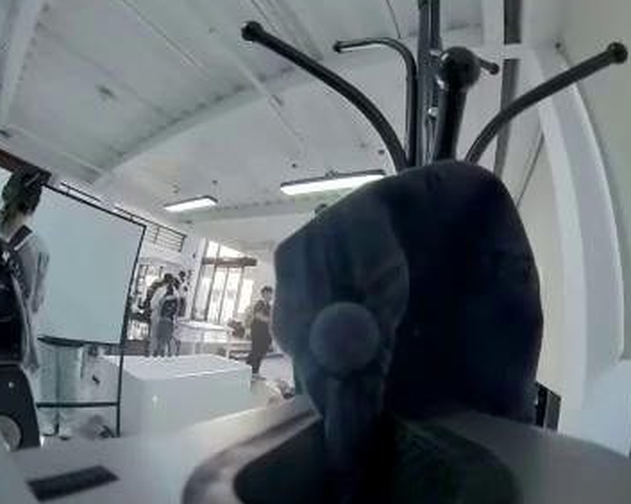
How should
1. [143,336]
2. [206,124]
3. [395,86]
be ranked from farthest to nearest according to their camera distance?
[143,336] > [206,124] > [395,86]

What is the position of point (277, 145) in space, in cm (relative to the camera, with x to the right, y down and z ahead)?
(-39.7, -108.1, 268.1)

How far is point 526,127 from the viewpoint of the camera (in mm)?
1403

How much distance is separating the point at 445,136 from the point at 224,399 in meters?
3.127

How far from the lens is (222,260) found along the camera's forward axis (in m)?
4.415

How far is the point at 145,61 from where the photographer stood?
1.766 meters

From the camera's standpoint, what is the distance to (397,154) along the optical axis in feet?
0.755

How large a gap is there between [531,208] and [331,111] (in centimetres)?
181.7

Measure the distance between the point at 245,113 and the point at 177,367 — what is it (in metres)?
2.369

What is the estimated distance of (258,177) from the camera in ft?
11.230

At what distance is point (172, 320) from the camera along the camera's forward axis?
4239 millimetres

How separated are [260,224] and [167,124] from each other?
6.461 feet

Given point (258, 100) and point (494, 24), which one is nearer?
point (494, 24)

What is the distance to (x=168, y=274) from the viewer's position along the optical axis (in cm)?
432.3

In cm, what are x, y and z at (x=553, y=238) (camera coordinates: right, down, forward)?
(143.7, -9.2, 127.7)

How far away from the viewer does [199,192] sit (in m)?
4.072

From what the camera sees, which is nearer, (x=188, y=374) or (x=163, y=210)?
(x=188, y=374)
